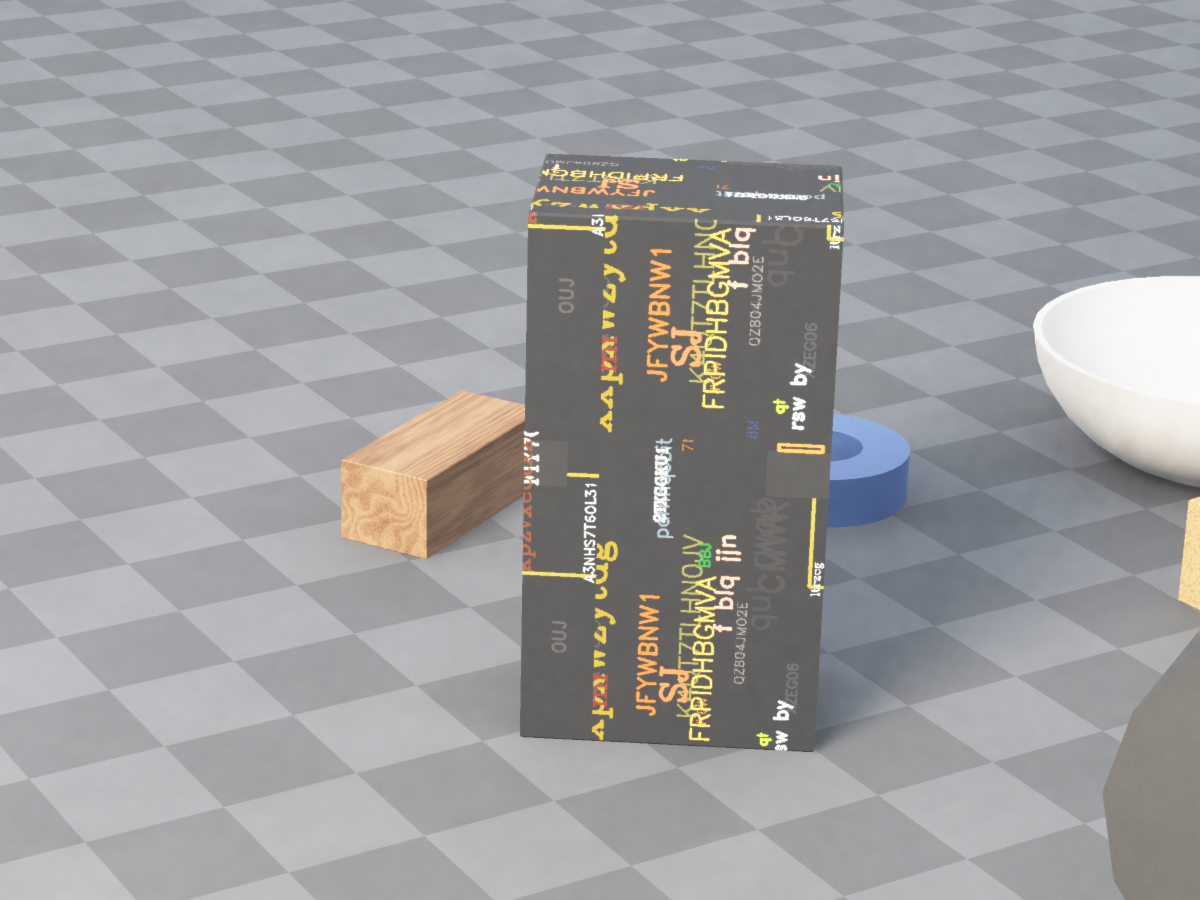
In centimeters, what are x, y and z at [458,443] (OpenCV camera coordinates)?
(-5.1, -0.2, 109.3)

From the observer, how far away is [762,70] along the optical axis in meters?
1.708

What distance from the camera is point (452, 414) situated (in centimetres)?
111.9

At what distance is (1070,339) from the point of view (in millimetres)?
1204

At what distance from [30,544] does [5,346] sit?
207mm

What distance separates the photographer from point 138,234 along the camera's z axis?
1.406 meters

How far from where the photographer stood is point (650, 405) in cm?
90.3

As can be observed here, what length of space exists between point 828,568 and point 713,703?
5.80 inches

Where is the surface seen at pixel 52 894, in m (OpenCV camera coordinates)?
(-0.155, 0.126, 0.853)

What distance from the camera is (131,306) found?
1313mm

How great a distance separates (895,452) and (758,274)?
0.255 metres

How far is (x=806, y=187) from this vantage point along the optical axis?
91.3 cm

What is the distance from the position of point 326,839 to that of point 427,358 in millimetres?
407

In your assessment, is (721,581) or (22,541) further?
(22,541)

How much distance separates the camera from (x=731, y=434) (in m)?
0.904

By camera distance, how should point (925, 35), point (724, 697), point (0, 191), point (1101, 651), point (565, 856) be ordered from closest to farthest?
point (565, 856) → point (724, 697) → point (1101, 651) → point (0, 191) → point (925, 35)

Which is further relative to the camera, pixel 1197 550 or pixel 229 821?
pixel 1197 550
